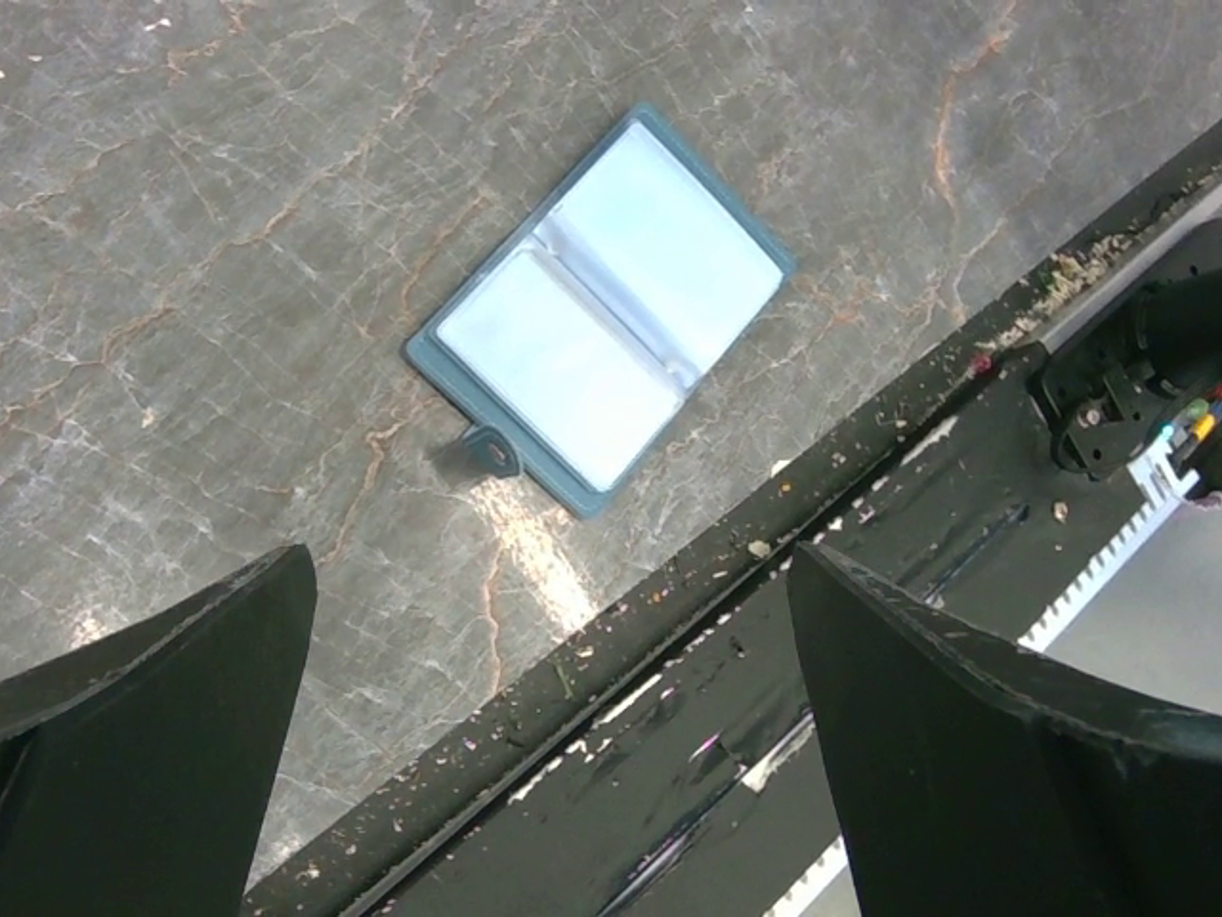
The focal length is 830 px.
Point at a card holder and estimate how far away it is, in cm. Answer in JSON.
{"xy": [602, 310], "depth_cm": 34.8}
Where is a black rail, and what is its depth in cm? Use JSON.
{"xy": [732, 650], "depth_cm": 36.5}
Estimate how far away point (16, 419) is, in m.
0.281
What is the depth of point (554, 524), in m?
0.343
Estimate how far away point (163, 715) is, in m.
0.092
